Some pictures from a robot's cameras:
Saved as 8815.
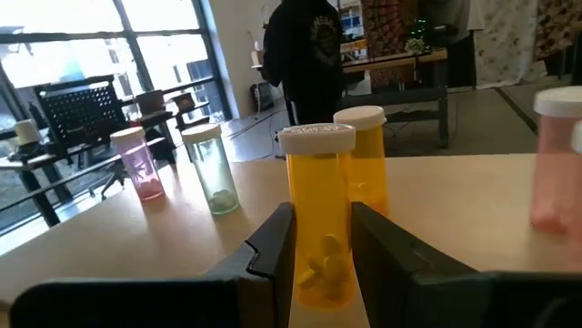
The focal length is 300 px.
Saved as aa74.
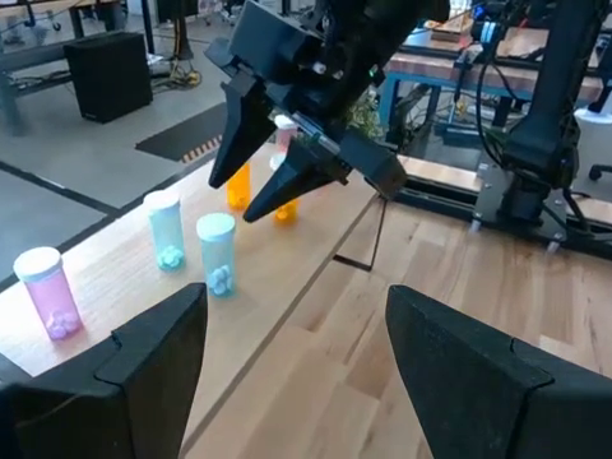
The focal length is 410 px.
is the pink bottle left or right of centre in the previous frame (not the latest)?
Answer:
Left
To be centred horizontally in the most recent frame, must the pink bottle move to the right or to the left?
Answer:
Right
